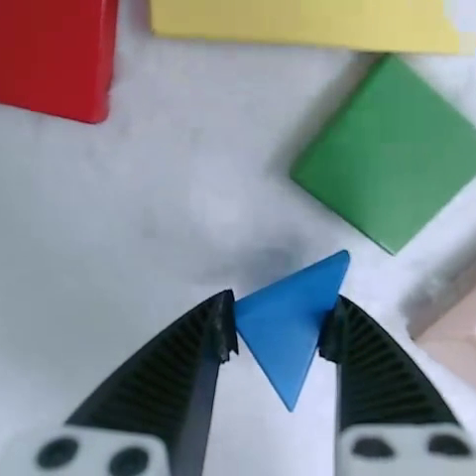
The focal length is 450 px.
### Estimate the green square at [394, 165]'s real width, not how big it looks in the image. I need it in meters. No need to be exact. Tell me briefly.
From the image, the width of the green square at [394, 165] is estimated at 0.04m.

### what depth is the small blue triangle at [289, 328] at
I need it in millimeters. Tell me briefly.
Along the camera's viewing axis, the small blue triangle at [289, 328] is 118mm out.

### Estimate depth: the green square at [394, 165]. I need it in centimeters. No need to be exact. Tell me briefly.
Relative to the camera, the green square at [394, 165] sits at a depth of 11cm.

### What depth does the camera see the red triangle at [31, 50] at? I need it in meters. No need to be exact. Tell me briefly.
Looking through the camera, the red triangle at [31, 50] is about 0.10m away.

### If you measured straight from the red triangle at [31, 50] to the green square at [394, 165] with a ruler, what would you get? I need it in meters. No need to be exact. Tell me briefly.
From the red triangle at [31, 50] to the green square at [394, 165] it is 0.09m.

